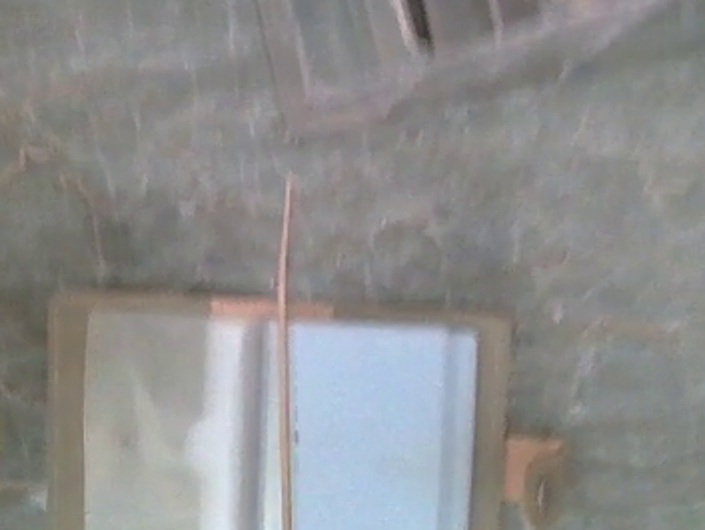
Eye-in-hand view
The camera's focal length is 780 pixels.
1. What distance separates pixel (x=338, y=149) from pixel (x=168, y=435)?
A) 2.2 inches
B) 4.5 inches
C) 6.5 inches
D) 3.1 inches
B) 4.5 inches
2. In three-dimensional space, how far apart are pixel (x=336, y=71) and pixel (x=450, y=403)?
A) 4.6 inches
B) 2.5 inches
C) 1.4 inches
A) 4.6 inches
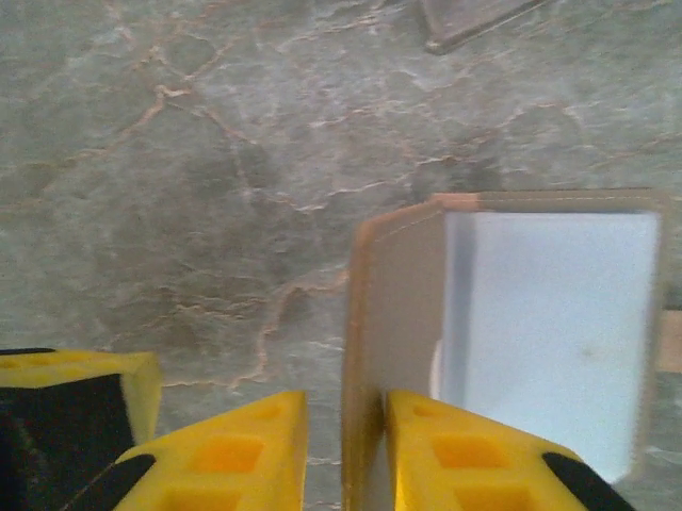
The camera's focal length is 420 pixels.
3. What distance separates pixel (x=128, y=243) from pixel (x=156, y=318)?
A) 1.0 inches
B) 1.4 inches
B) 1.4 inches
4. In three-dimensional space, how far apart are pixel (x=363, y=121) and pixel (x=379, y=485)?
A) 3.2 inches
B) 4.5 inches
B) 4.5 inches
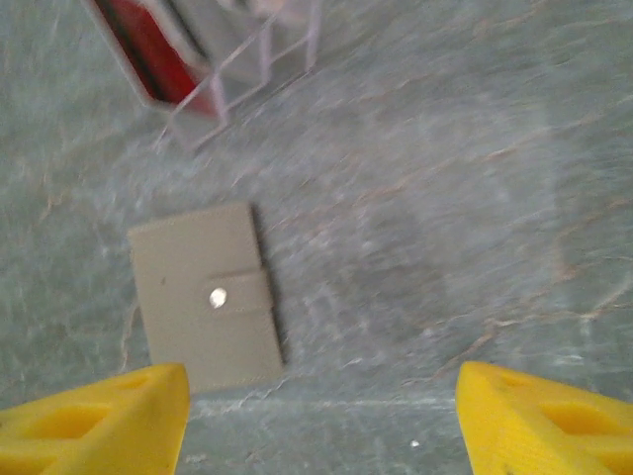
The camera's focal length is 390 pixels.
5. What distance separates pixel (x=344, y=351) from pixel (x=502, y=46)?
A) 7.5 inches
B) 16.2 inches
C) 23.8 inches
D) 11.1 inches
A) 7.5 inches
6. In three-dimensional space, how far apart are pixel (x=101, y=229) and pixel (x=217, y=113)?
A) 2.2 inches
B) 4.4 inches
B) 4.4 inches
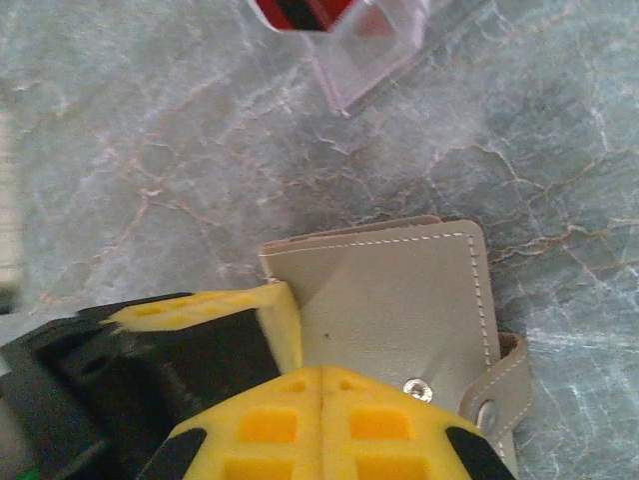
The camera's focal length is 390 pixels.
7. What distance separates pixel (x=231, y=235) from pixel (x=391, y=289)?
A) 3.0 inches
B) 2.0 inches
C) 1.4 inches
A) 3.0 inches
8. In three-dimensional space, how far apart are pixel (x=418, y=212) and pixel (x=130, y=459)?
A) 7.3 inches
B) 22.7 inches
C) 12.9 inches
D) 4.1 inches
D) 4.1 inches
